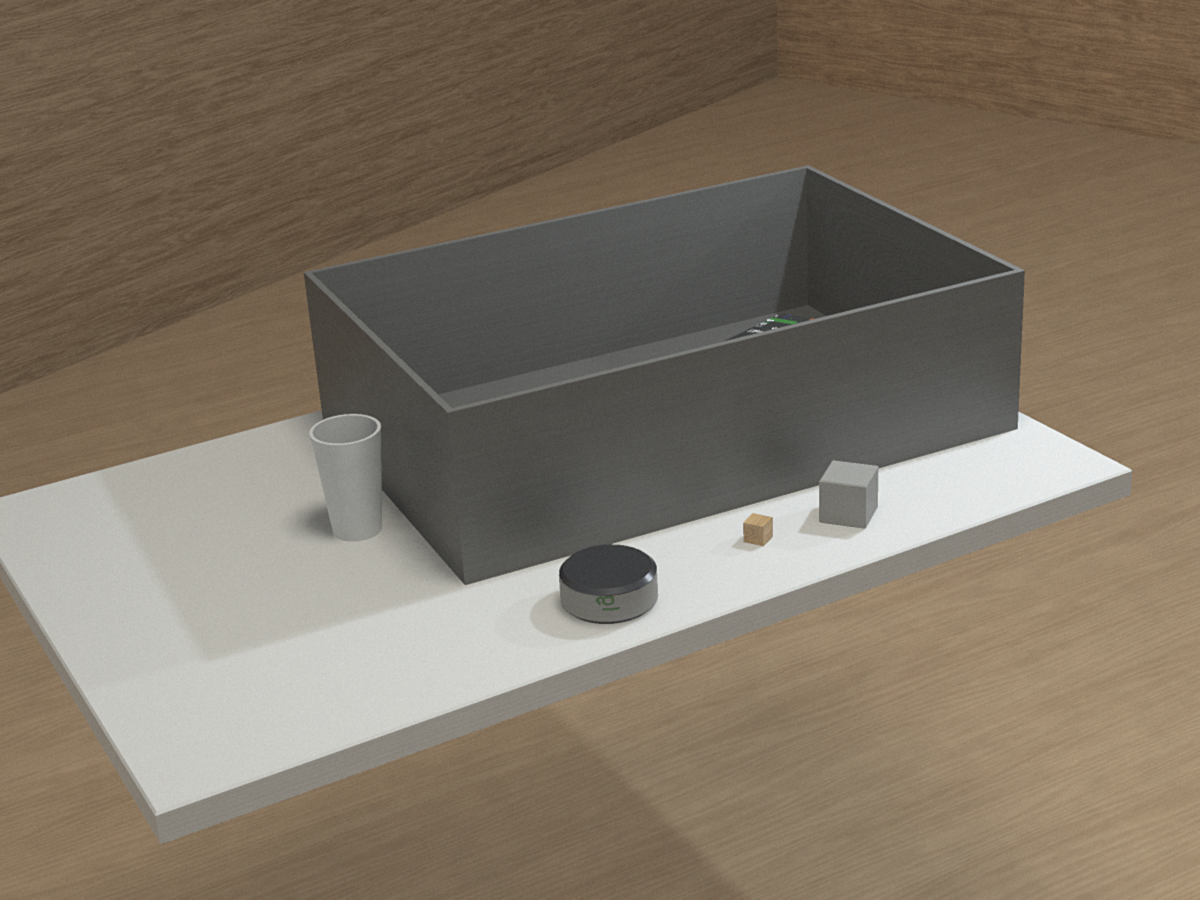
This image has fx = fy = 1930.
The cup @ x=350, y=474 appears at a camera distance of 1.76 metres.
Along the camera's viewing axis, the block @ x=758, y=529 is 1.74 metres out.
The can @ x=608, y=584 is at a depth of 1.63 metres.
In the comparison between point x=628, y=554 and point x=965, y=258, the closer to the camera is point x=628, y=554.
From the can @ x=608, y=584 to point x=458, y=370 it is 0.52 metres.
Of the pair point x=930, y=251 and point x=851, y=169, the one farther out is point x=851, y=169.
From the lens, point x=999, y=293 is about 1.86 metres away.
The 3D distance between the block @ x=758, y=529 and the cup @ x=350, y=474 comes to 0.38 metres.
